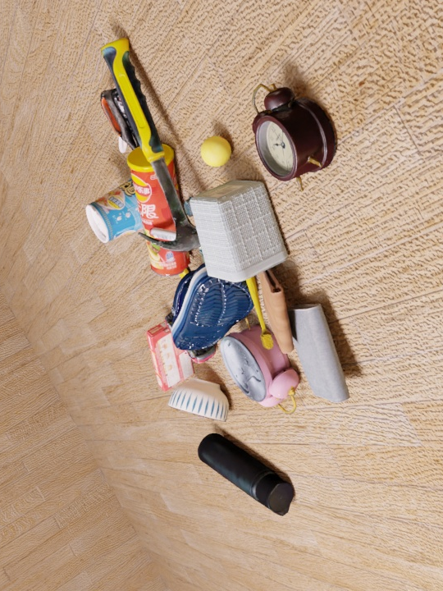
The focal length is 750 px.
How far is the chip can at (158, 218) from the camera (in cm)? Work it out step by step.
Opposite edges: (140, 148), (159, 274)
True span across the line of sight ≈ 20.4 cm
Span in pixels = √((159 − 140)² + (274 − 148)²) = 127 px
Distance from the camera = focal length × true span / span in pixels = 750 × 20.4 / 127 = 120.5 cm
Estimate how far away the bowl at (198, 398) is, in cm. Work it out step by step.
Opposite edges: (172, 390), (229, 406)
True span across the line of sight ≈ 11.3 cm
Span in pixels = √((229 − 172)² + (406 − 390)²) = 59 px
Distance from the camera = focal length × true span / span in pixels = 750 × 11.3 / 59 = 143.6 cm
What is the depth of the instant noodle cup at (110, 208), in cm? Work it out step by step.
Opposite edges: (87, 221), (137, 203)
True span across the line of sight ≈ 9.1 cm
Span in pixels = √((137 − 87)² + (221 − 203)²) = 53 px
Distance from the camera = focal length × true span / span in pixels = 750 × 9.1 / 53 = 128.8 cm
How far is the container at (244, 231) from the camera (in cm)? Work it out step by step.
Opposite edges: (222, 184), (252, 277)
True span across the line of sight ≈ 12.9 cm
Span in pixels = √((252 − 222)² + (277 − 184)²) = 98 px
Distance from the camera = focal length × true span / span in pixels = 750 × 12.9 / 98 = 98.7 cm
